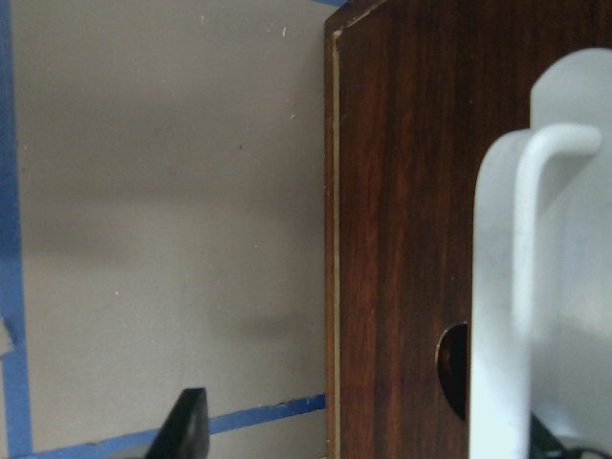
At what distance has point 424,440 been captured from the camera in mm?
194

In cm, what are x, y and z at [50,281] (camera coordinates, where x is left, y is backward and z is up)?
(12.1, -20.4, -2.5)

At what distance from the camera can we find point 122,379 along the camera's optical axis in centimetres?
22.1

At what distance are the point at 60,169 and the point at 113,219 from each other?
3.2cm

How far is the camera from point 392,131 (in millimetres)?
207

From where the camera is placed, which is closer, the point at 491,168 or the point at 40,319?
the point at 491,168

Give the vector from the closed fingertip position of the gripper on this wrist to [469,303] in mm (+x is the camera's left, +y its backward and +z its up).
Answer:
(-49, -9, 31)

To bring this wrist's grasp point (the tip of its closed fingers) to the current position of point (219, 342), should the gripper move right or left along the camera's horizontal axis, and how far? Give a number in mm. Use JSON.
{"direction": "left", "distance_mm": 61}

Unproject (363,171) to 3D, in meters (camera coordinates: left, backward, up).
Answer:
(-0.027, -0.228, 0.028)

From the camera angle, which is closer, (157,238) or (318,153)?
(157,238)

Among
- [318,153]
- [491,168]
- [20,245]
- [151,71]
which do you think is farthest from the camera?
[318,153]

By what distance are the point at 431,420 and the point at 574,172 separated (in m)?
0.121

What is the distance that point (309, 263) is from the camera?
26.4 cm

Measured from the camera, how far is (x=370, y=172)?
22.3cm

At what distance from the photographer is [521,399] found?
0.111 metres

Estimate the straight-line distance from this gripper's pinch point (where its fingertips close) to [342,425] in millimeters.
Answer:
108

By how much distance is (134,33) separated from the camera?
0.215m

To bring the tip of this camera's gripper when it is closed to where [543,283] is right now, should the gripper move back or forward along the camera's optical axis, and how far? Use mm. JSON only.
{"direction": "back", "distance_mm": 29}

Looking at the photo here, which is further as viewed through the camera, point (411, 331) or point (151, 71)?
point (151, 71)

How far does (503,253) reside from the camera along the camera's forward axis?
0.110 m

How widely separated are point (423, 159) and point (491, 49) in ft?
0.164

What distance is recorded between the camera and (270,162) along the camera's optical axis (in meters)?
0.250

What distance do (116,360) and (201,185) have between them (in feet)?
0.320

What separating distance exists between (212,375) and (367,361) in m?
0.085

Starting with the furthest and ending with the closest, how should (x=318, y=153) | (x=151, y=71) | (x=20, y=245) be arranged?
1. (x=318, y=153)
2. (x=151, y=71)
3. (x=20, y=245)

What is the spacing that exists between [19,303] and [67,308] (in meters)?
0.020

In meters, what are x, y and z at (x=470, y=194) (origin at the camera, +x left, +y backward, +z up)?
(-0.060, -0.166, 0.012)
